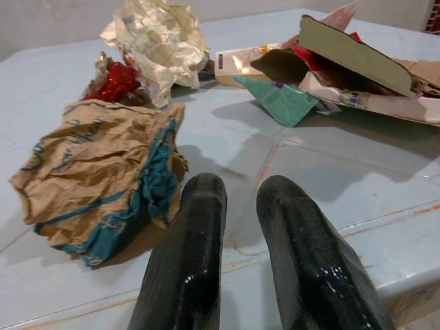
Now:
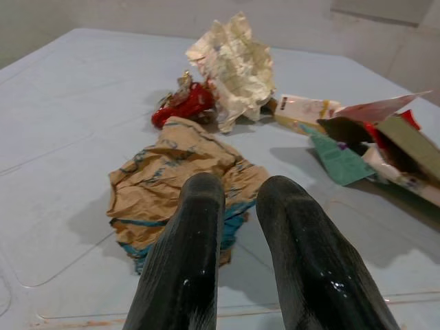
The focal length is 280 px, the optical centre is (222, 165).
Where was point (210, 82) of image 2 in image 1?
[127, 56]
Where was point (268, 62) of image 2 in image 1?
[194, 22]
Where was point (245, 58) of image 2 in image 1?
[169, 25]
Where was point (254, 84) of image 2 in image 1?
[184, 49]
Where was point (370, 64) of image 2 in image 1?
[330, 10]
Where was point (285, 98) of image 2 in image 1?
[221, 55]
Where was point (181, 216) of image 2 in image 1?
on the gripper
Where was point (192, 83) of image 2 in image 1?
[110, 64]
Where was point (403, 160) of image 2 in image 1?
[342, 77]
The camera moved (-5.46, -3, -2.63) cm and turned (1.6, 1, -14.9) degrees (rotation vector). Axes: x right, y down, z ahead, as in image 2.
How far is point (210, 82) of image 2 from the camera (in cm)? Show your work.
Same point in image 1: (127, 56)
Lens distortion: small
Without the rotation = (127, 56) rotated by (-1.6, -1, 14.9) degrees = (153, 43)
Disparity in x = 153 - 210 = -57 px
Pixels from centre = 153 - 222 = -69 px
Depth = (focal length * move right - pixels from centre * move ahead) / disparity = (280 * (-5.46) - (-69) * (-2.63)) / (-57) = (-1528.8 - 181.47) / (-57) = -1710.27 / (-57) = 30.0 cm
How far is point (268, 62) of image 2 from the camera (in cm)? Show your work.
Same point in image 1: (194, 22)
Lens distortion: small
Without the rotation = (194, 22) rotated by (-1.6, -1, 14.9) degrees = (226, 29)
Disparity in x = 226 - 268 = -42 px
Pixels from centre = 226 - 222 = 4 px
Depth = (focal length * move right - pixels from centre * move ahead) / disparity = (280 * (-5.46) - 4 * (-2.63)) / (-42) = (-1528.8 - (-10.52)) / (-42) = -1518.28 / (-42) = 36.1 cm
